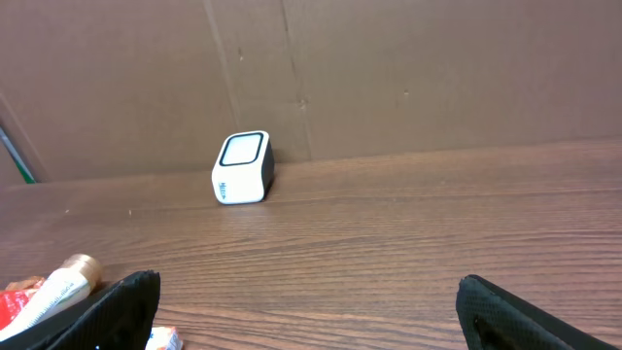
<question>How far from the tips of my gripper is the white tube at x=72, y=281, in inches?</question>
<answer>15.4 in.</answer>
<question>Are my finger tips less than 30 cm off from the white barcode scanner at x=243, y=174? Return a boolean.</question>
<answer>False</answer>
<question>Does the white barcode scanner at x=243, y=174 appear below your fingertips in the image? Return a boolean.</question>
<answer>False.</answer>
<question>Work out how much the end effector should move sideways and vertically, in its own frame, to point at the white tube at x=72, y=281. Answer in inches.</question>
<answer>10.8 in left, 7.5 in down.</answer>
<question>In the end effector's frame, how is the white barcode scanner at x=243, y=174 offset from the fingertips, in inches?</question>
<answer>4.3 in left, 5.7 in down, 15.6 in forward.</answer>
